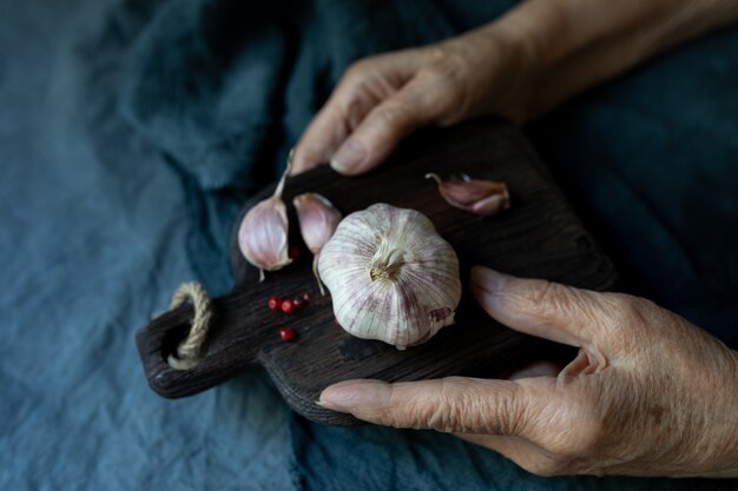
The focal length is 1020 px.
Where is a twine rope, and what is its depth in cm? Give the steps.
Location: (197, 325)
Edge pixels: (186, 369), (196, 282)
Size in the image = sqrt((196 - 186)^2 + (369 - 282)^2) = 88 px
Physical size ≈ 3.2 cm
Distance = focal length * physical size / size in the image = 1020 * 3.2 / 88 = 37.1 cm
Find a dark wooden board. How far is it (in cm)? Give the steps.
Location: (473, 240)
Edge pixels: (151, 385), (565, 201)
Size in the image = sqrt((565 - 151)^2 + (385 - 201)^2) = 453 px
Physical size ≈ 17.3 cm
Distance = focal length * physical size / size in the image = 1020 * 17.3 / 453 = 39.0 cm
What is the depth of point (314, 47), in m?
0.486
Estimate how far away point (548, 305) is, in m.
0.369
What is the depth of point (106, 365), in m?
0.428
